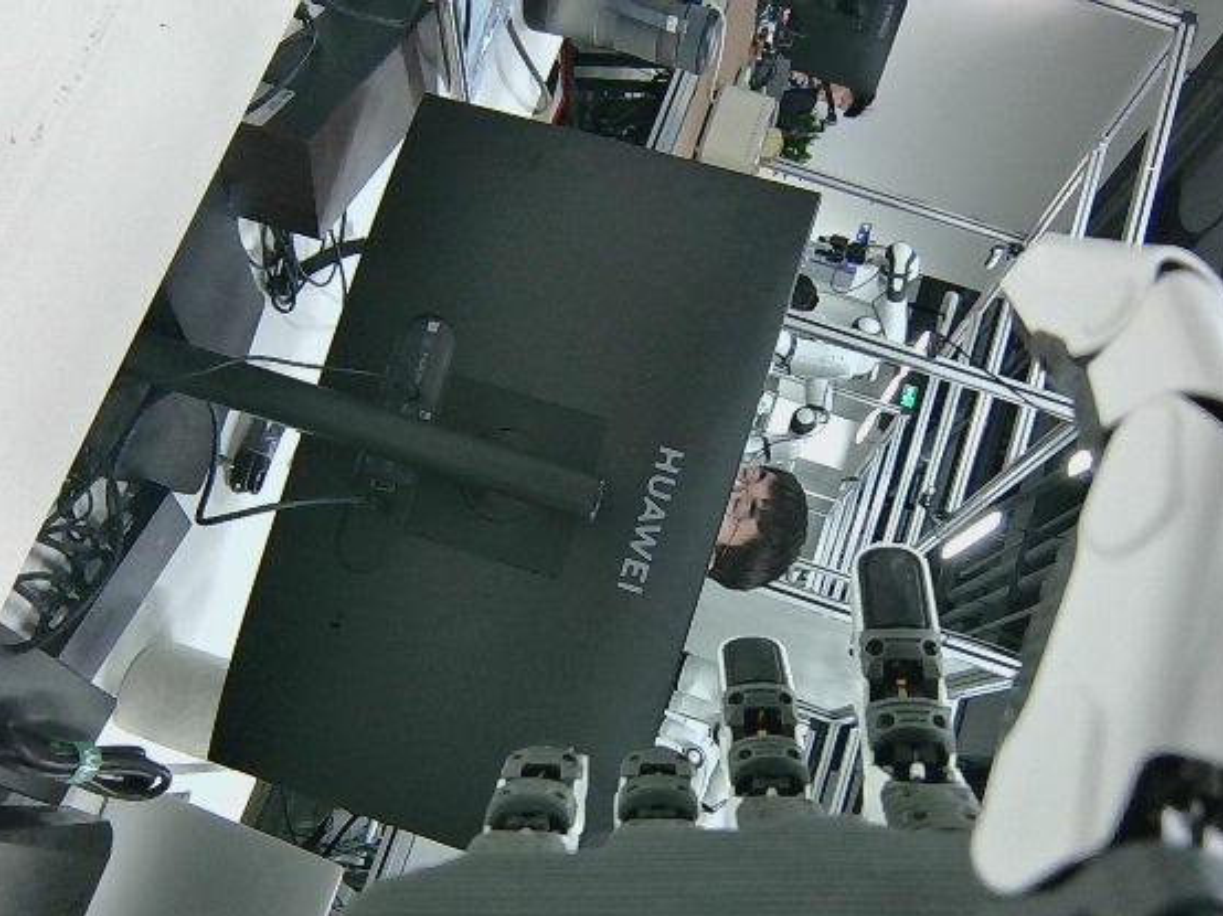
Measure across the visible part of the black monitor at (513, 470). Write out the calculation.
Actual size ≈ 52.7 cm
Edge pixels: (406, 827), (612, 142)
Apparent size = √((612 − 406)² + (827 − 142)²) = 715 px
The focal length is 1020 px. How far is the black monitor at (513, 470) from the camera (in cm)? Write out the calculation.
Depth = focal length × actual size / apparent size = 1020 × 52.7 / 715 = 75.2 cm
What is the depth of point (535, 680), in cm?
72.9
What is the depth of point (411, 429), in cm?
66.4
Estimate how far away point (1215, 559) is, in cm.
8.6
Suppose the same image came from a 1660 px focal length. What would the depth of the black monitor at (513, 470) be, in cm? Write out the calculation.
Depth = focal length × actual size / apparent size = 1660 × 52.7 / 715 = 122.4 cm
